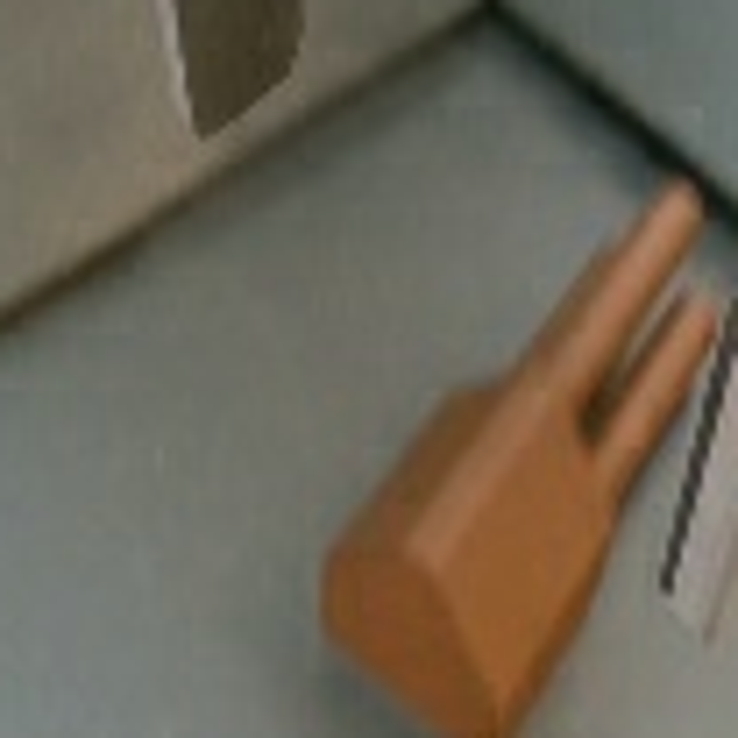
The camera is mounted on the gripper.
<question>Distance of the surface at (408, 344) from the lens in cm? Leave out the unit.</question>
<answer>26.0</answer>
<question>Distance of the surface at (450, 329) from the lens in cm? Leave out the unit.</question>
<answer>26.3</answer>
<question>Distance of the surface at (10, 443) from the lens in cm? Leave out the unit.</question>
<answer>23.9</answer>
